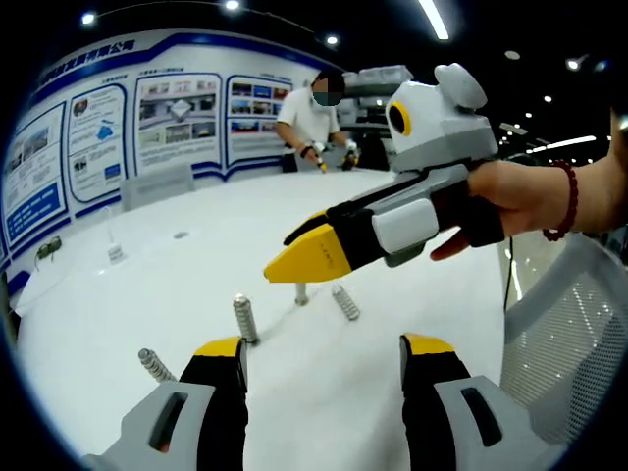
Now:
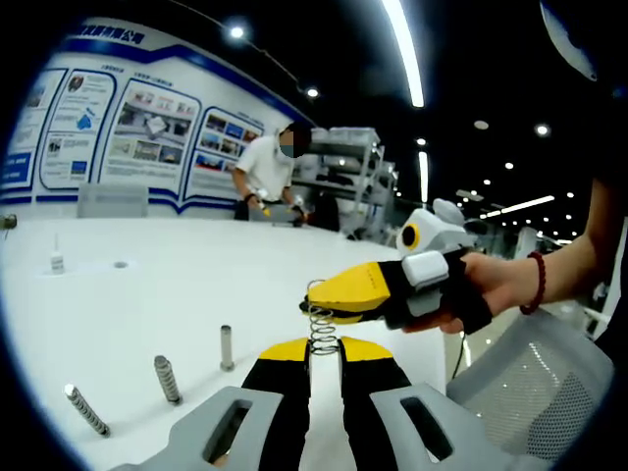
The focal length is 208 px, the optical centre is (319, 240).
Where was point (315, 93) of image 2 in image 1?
[335, 40]
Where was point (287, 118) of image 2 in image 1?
[314, 68]
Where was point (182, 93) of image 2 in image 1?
[196, 73]
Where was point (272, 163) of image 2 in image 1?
[311, 113]
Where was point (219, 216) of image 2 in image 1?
[267, 173]
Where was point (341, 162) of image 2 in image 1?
[379, 102]
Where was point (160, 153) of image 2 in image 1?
[192, 131]
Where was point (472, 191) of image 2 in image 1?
[515, 125]
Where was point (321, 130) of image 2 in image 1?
[352, 74]
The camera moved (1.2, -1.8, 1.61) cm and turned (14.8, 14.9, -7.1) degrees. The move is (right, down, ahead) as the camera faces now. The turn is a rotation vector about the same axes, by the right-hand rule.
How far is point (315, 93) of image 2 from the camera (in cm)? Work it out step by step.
Match in image 1: (335, 40)
Lens distortion: too large to triangulate
Estimated depth ≈ 249.5 cm
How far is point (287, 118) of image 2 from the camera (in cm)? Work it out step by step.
Match in image 1: (314, 68)
Lens distortion: too large to triangulate
Estimated depth ≈ 284.0 cm
